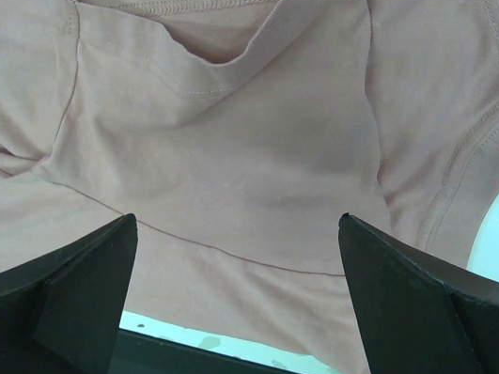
[INFO] forward distance from the jaw tips along the tool axis to the cloth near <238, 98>: 7.6 centimeters
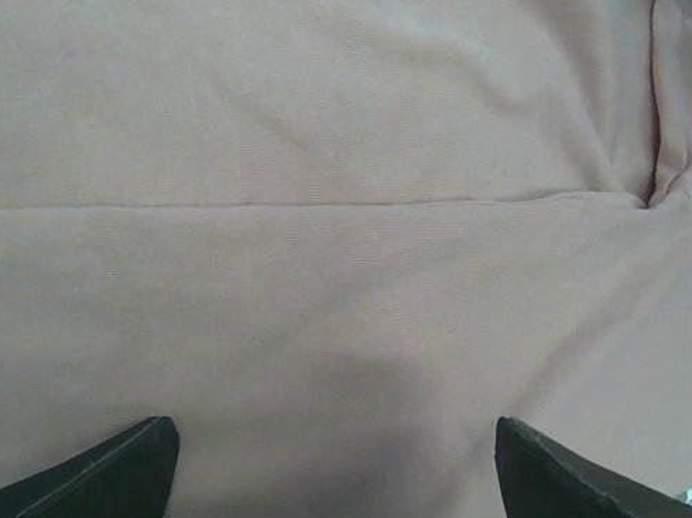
[INFO] forward distance from the jaw tips along the tool axis to the cloth near <328, 230>: 5.9 centimeters
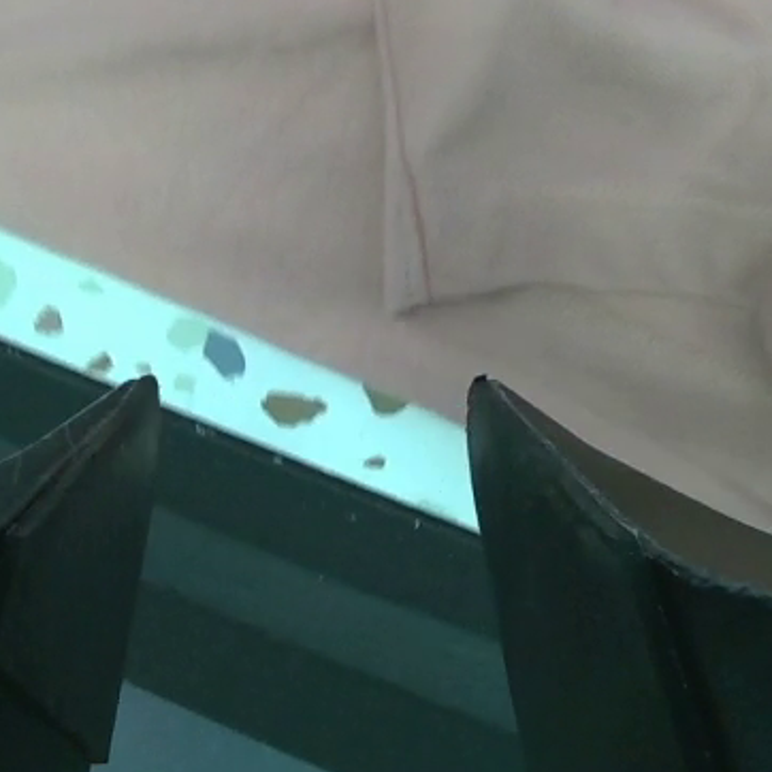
[INFO] forward distance from the jaw tips along the tool axis to the cloth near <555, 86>: 8.7 centimeters
